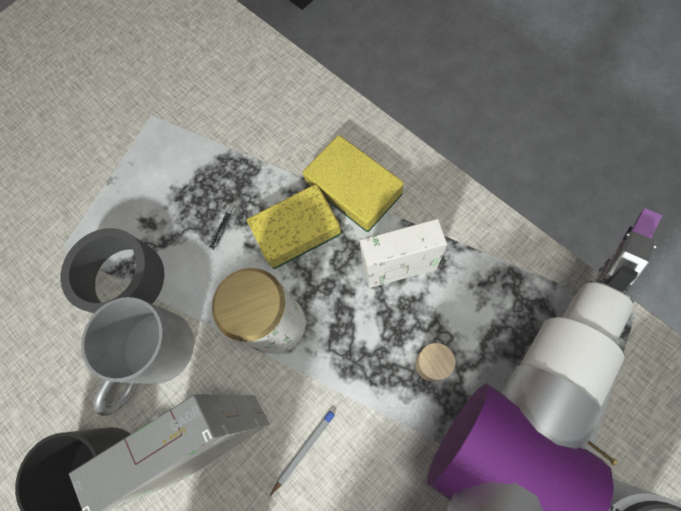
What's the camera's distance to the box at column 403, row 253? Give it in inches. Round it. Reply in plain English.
In camera coordinates, the box at column 403, row 253 has a depth of 17 inches.
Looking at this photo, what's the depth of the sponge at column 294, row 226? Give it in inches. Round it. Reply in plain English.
The sponge at column 294, row 226 lies at roughly 20 inches from the camera.
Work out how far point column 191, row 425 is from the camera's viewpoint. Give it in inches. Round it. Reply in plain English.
The distance between the lens and point column 191, row 425 is 13 inches.
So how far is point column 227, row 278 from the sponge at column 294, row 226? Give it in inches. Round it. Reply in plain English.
Measured in 3D, the distance from point column 227, row 278 to the sponge at column 294, row 226 is 5 inches.
